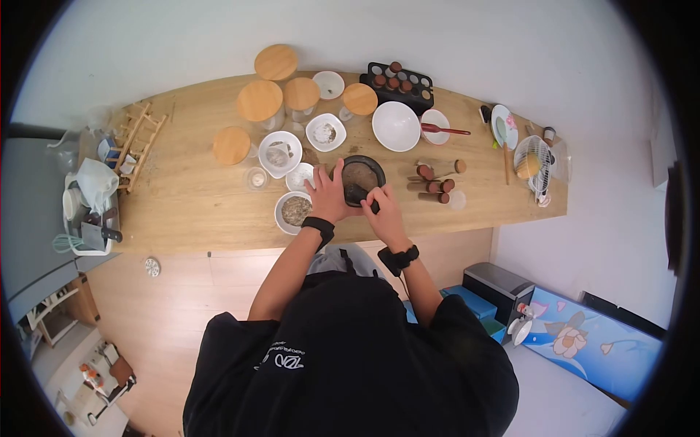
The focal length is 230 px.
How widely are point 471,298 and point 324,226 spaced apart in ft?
5.138

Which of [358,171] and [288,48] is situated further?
[358,171]

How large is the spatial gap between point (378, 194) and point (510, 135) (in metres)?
0.773

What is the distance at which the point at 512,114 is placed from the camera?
2.271ft

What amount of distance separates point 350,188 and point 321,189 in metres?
0.069

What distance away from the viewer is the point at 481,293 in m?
1.485

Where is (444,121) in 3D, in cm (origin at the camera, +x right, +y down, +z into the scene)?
(32.4, -30.5, 60.2)

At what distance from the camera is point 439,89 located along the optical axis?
645 millimetres

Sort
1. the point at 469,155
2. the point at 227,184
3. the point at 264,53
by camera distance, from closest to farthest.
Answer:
1. the point at 264,53
2. the point at 227,184
3. the point at 469,155

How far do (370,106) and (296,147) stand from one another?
0.220 m

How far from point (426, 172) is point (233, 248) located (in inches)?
22.75

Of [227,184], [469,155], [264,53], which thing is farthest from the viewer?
[469,155]

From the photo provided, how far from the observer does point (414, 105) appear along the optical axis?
55.5 centimetres

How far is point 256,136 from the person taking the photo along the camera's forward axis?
1.823ft

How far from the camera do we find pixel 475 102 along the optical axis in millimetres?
692

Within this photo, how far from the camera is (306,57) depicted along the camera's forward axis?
1.607 feet

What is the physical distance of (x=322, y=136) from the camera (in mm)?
596

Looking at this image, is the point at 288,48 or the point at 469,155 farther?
the point at 469,155

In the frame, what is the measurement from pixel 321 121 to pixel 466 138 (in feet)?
1.742

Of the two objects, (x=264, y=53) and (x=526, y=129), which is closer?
(x=264, y=53)

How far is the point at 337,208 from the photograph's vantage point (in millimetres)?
478

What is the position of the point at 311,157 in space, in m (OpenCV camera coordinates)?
(-0.080, -0.168, 0.602)

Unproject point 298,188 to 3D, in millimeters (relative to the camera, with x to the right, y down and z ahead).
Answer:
(-114, -80, 595)
